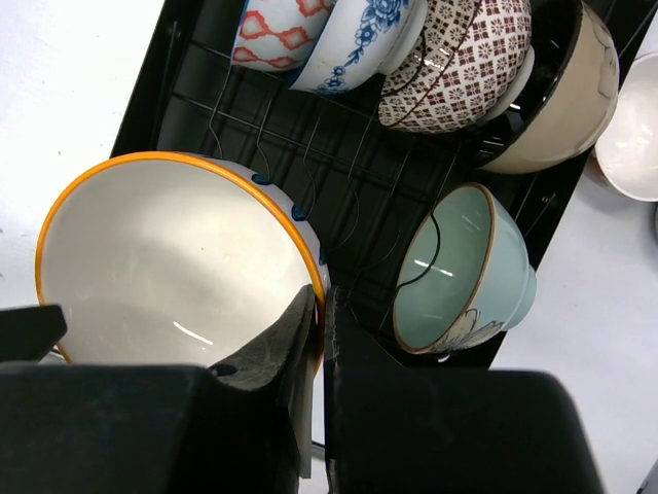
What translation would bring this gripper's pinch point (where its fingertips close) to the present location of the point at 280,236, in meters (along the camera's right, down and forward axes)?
(-0.018, -0.022, 0.016)

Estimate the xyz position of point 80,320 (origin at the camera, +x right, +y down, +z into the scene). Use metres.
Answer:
(-0.104, 0.030, 0.162)

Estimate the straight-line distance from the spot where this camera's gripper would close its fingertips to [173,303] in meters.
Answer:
0.077

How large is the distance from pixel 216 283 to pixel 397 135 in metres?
0.204

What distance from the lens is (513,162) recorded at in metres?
0.249

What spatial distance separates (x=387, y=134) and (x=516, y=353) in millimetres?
260

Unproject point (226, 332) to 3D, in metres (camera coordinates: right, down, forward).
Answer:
(-0.051, 0.040, 0.186)

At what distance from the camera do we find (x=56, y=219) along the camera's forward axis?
144mm

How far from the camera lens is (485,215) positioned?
0.814 ft

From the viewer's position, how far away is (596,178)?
1.128ft

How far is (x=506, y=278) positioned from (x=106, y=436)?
8.99 inches

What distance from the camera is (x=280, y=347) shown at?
0.088m

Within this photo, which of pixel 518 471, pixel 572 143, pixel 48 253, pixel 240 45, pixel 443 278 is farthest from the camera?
pixel 443 278

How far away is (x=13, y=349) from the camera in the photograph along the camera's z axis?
12.2 centimetres

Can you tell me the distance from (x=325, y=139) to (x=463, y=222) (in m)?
0.125

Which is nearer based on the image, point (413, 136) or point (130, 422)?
point (130, 422)

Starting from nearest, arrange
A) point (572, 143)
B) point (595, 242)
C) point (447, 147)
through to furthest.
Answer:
point (572, 143) → point (447, 147) → point (595, 242)

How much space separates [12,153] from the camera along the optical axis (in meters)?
0.327

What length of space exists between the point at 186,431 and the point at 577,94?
0.252 m

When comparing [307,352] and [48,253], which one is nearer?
[307,352]

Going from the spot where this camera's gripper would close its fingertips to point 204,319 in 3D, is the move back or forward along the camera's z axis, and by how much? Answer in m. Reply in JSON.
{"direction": "forward", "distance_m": 0.037}

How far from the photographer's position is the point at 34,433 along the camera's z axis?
0.100 feet

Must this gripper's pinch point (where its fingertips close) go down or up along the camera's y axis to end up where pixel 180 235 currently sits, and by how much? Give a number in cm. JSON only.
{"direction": "up", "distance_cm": 2.3}

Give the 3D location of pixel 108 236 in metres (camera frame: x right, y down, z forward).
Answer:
(-0.093, -0.004, 0.162)

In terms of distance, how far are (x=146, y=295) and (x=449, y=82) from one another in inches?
7.18

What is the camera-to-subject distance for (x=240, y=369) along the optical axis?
0.240 ft

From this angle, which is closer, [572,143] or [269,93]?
[572,143]
